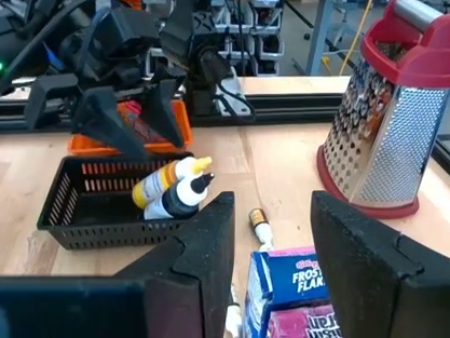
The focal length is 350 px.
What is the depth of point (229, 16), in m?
2.17
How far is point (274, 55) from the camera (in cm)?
226.2
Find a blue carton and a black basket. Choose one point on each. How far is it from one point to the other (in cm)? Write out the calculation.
Blue carton: at (285, 274), depth ≈ 22.4 cm
Black basket: at (91, 230), depth ≈ 35.5 cm
Difference in the image plane ≈ 18.1 cm
Depth difference = 35.5 - 22.4 = 13.1 cm
Distance = √(difference in the image plane² + depth difference²) = √(18.1² + 13.1²) = 22.3 cm
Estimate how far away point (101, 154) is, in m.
0.42
